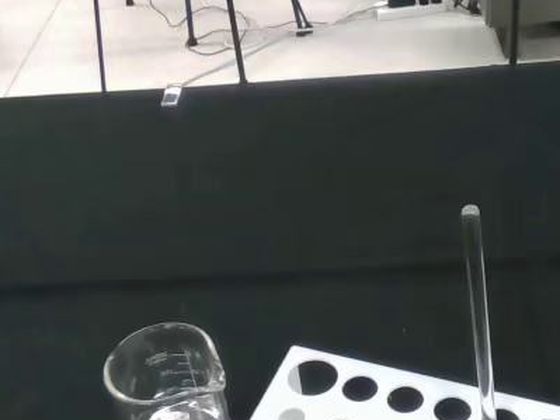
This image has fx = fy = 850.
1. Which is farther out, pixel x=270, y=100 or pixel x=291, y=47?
Pixel x=291, y=47.
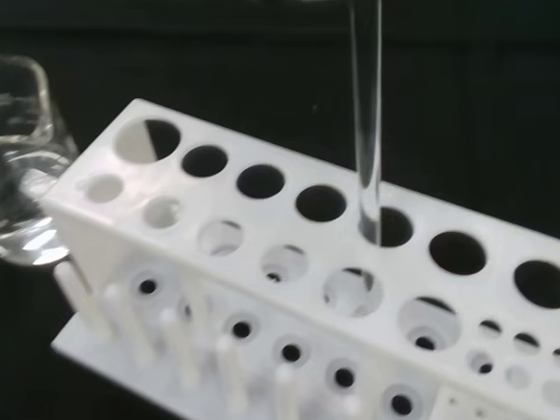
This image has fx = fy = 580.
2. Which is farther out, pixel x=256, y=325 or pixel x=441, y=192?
Pixel x=441, y=192.
